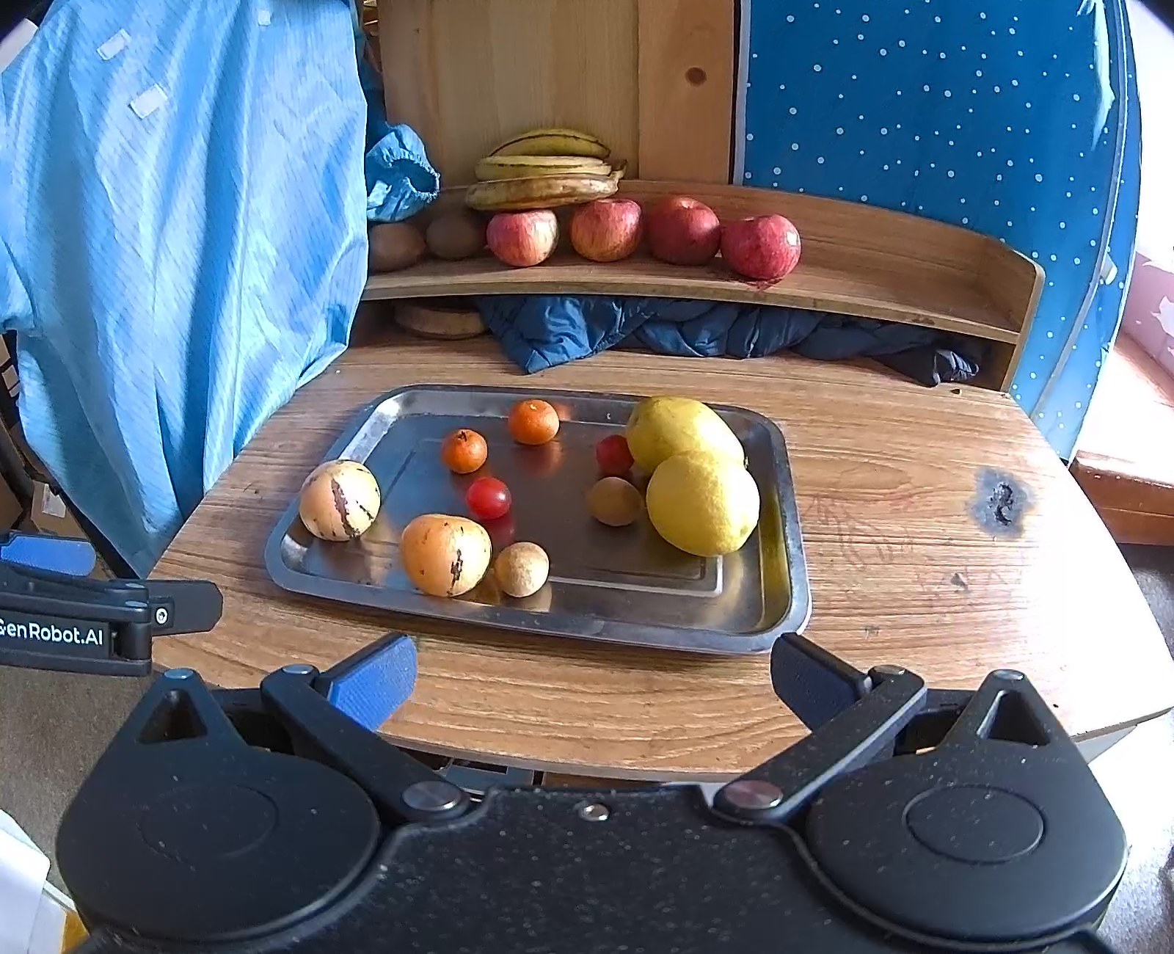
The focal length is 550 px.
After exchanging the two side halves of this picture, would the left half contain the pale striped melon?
No.

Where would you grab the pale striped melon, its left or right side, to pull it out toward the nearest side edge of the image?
Left.

